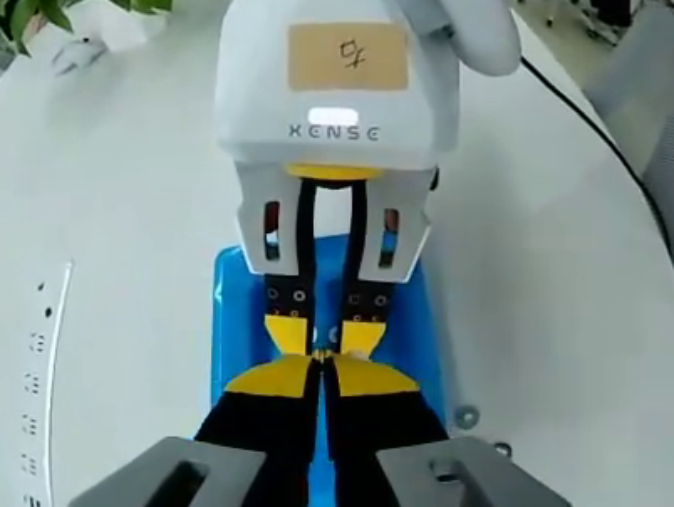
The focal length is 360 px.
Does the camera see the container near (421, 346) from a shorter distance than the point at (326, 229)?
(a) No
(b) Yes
b
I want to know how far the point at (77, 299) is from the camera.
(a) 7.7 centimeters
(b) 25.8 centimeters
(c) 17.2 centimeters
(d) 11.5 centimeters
b
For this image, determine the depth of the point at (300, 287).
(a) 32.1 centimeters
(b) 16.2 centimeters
b
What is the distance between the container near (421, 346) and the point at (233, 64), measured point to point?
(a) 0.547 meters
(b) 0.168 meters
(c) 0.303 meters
b
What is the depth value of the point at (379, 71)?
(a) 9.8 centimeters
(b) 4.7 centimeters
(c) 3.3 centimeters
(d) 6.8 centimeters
d
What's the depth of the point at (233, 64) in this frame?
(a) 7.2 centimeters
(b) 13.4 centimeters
a
